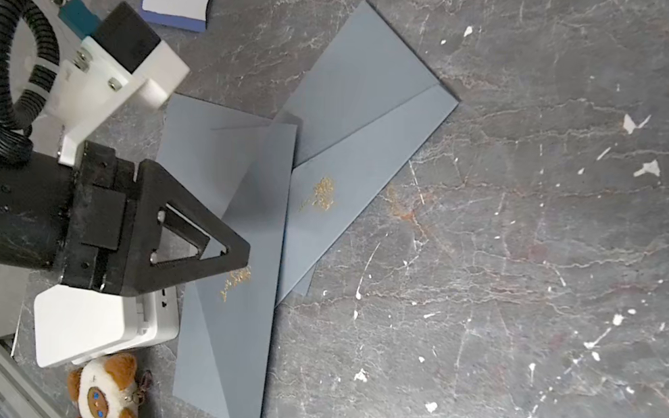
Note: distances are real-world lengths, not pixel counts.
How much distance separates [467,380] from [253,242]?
191mm

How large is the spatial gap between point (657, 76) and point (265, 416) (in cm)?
31.8

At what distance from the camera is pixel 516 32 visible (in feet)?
0.920

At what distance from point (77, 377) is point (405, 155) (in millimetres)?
343

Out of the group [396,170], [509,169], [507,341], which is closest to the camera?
[507,341]

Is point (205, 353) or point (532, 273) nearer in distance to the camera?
point (532, 273)

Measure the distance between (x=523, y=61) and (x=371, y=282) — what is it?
0.155 m

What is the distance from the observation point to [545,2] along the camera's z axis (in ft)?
0.900

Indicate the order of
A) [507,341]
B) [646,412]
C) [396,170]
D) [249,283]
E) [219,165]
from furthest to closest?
[219,165]
[249,283]
[396,170]
[507,341]
[646,412]

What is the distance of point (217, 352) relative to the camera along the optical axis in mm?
369

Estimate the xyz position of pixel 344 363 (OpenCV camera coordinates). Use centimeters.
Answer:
(0.7, 10.1, 30.1)

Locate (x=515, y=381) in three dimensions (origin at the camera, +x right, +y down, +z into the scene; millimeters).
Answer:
(102, 91, 237)

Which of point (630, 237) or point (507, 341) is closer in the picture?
point (630, 237)

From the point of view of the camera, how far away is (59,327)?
41.2cm

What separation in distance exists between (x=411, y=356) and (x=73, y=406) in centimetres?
39.5

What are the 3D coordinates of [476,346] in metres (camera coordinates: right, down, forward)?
(0.084, 0.077, 0.254)

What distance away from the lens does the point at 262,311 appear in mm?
347

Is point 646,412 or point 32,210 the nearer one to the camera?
point 646,412

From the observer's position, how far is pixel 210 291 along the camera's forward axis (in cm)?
38.3

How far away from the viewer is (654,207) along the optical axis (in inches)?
8.63

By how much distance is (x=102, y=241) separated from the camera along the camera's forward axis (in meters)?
0.230

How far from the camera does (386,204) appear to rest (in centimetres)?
30.7

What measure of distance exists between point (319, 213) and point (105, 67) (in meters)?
0.148
